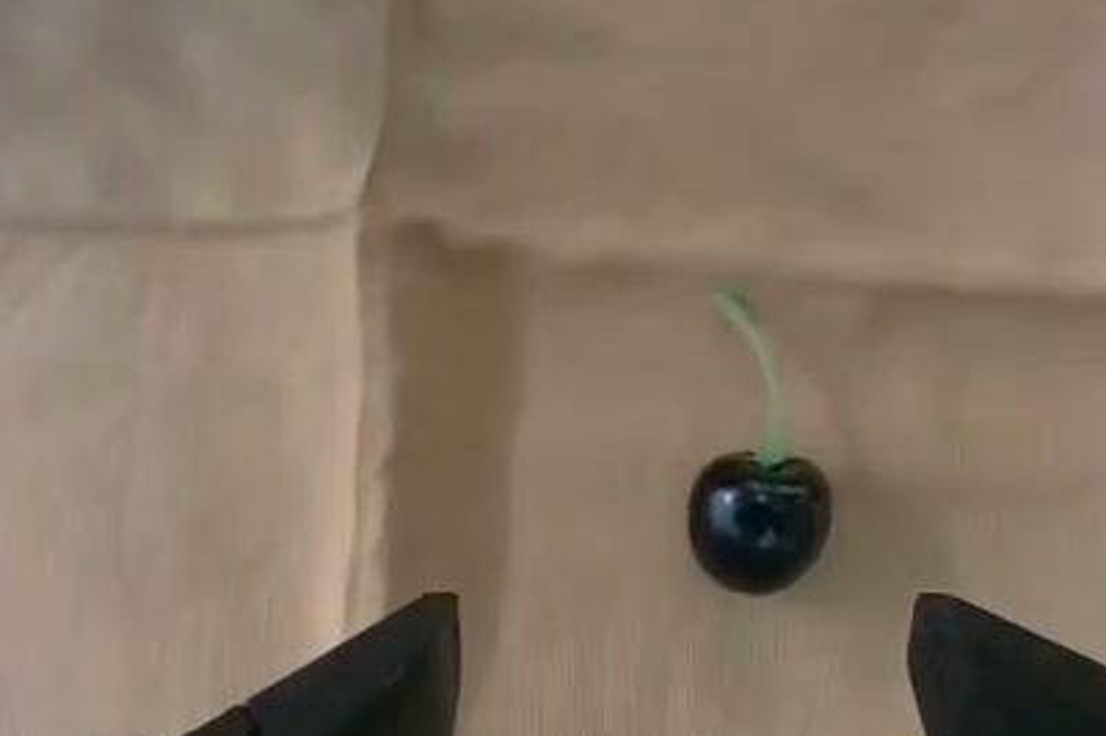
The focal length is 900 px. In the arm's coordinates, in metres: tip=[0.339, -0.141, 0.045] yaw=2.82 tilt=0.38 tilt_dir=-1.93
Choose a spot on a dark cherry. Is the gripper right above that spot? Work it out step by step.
Dark cherry: at (762, 505)
Where the gripper would land: (677, 601)
Error right in the image ≈ 0.013 m
Error up in the image ≈ 0.017 m
Image right, in the arm's axes = (cos(yaw), sin(yaw)) = (cos(2.82), sin(2.82)) = (-0.949, 0.316)
Image up, in the arm's axes = (-sin(yaw), cos(yaw)) = (-0.316, -0.949)
Move = error right × image right + error up × image up = 0.013 × (-0.949, 0.316) + 0.017 × (-0.316, -0.949) = (-0.018, -0.012) m
Goal = tip + move = (0.339, -0.141) + (-0.018, -0.012) = (0.321, -0.153) m
Distance to move = √((-0.018)² + (-0.012)²) = 0.022 m
Lined up (within 0.02 m)? 0.022 ≥ 0.02, so no
